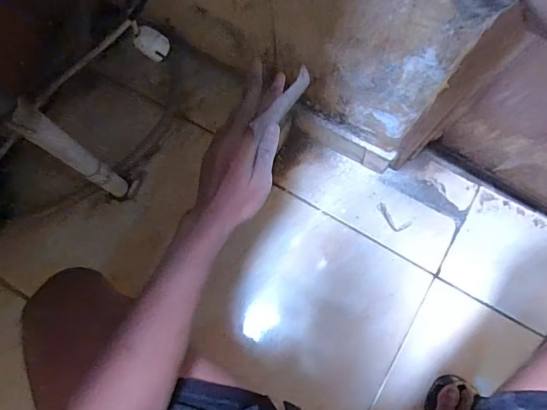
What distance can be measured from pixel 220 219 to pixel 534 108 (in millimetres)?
468

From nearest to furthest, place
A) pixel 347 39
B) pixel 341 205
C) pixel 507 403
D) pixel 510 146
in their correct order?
pixel 507 403, pixel 347 39, pixel 510 146, pixel 341 205

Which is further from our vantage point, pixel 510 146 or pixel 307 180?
pixel 307 180

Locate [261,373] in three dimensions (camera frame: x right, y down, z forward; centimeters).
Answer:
(-1.9, 27.8, 68.3)

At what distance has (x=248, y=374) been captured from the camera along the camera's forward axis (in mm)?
674

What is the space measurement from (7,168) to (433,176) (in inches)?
28.85

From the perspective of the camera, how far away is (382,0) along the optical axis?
440 mm

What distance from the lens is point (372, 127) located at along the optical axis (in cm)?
69.0

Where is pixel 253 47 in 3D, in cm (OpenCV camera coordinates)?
(-3.2, -24.9, 65.3)

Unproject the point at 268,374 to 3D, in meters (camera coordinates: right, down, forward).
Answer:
(-0.008, 0.282, 0.686)

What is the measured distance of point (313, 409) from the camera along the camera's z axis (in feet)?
2.23

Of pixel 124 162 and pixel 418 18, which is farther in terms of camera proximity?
pixel 124 162

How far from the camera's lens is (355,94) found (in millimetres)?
626

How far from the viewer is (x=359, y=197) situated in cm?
79.1

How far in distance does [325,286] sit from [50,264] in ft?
1.56

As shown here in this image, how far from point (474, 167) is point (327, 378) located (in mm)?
486

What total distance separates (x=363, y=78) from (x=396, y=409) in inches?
21.09

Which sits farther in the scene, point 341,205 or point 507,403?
point 341,205

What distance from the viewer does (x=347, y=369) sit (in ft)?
2.33

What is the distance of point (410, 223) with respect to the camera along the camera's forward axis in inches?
30.34

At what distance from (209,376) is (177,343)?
102 millimetres

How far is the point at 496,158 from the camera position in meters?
0.73

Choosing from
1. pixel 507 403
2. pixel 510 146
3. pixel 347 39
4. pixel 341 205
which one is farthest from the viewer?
pixel 341 205
